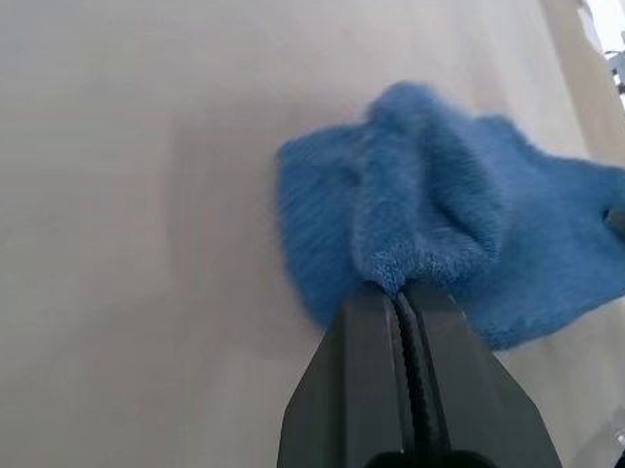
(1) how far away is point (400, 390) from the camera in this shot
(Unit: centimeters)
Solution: 6.7cm
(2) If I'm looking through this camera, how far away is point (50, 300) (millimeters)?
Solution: 96mm
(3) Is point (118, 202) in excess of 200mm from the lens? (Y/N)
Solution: N
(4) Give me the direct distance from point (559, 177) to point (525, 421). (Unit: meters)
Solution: 0.164m
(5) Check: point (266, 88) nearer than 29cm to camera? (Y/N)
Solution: Y
